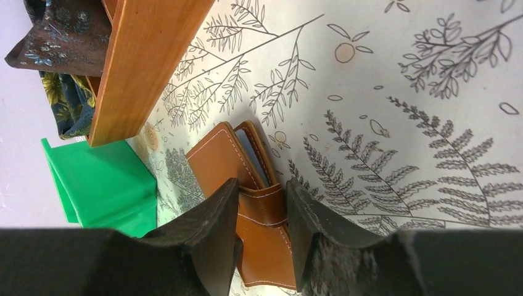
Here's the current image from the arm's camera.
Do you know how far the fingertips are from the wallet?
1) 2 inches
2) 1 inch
2
